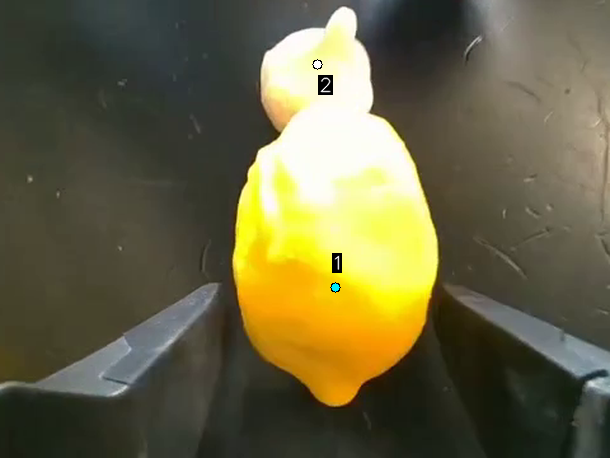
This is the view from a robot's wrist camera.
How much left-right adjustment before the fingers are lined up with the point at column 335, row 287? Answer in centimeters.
Left 0.3cm.
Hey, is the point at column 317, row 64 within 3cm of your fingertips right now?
No.
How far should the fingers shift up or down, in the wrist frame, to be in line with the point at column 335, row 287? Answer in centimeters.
Up 1.7cm.
